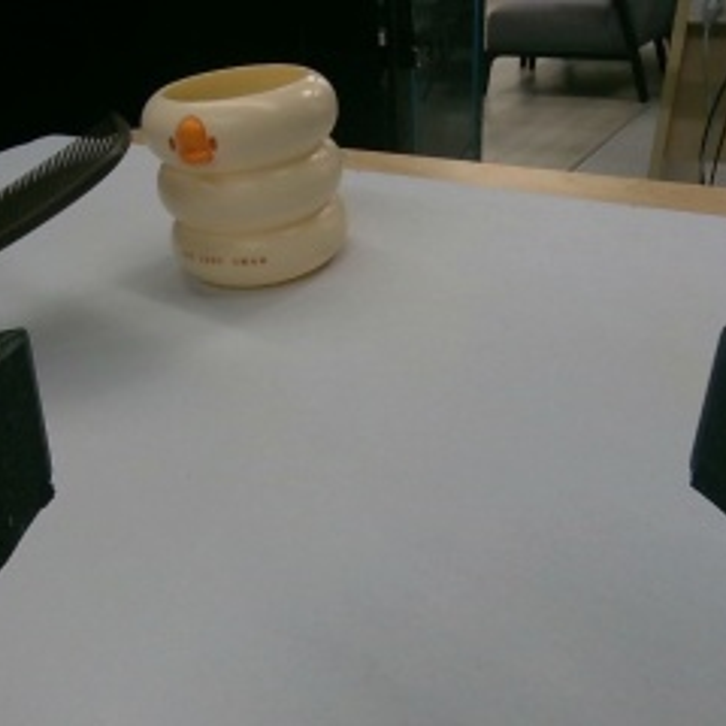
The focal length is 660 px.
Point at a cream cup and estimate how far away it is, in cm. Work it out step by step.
Location: (246, 170)
Edges: (158, 186), (342, 166)
Size in the image = sqrt((342 - 158)**2 + (186 - 166)**2) = 185 px
Physical size ~ 9.8 cm
Distance = focal length * physical size / size in the image = 660 * 9.8 / 185 = 35.0 cm
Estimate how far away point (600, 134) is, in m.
2.69
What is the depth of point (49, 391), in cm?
30.3
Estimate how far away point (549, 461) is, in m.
0.23
